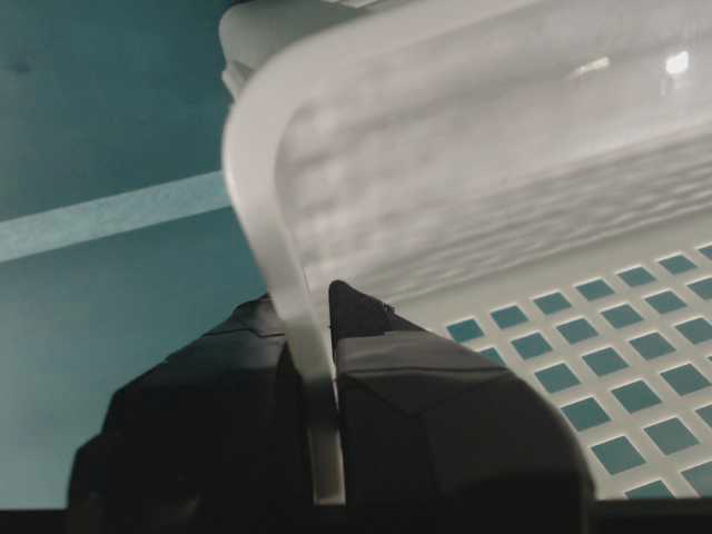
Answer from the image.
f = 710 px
**Question:** Ranking pixel [53, 471] and pixel [208, 88] by distance from the camera, which comes out farther?
**Answer:** pixel [53, 471]

